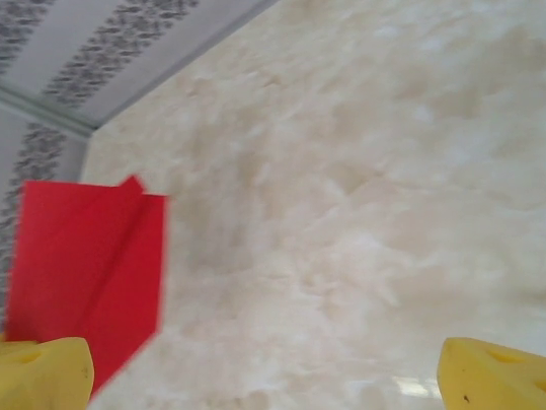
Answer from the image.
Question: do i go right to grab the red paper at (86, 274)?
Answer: no

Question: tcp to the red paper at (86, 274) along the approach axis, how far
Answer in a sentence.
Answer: The forward distance from the fingertips along the gripper's pointing direction to the red paper at (86, 274) is 13.0 cm.

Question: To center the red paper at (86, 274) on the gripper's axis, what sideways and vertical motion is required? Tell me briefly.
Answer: Move 10.7 cm to the left and 6.8 cm down.

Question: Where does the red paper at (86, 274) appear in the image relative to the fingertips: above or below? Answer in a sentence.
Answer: In the image, the red paper at (86, 274) is above the fingertips.

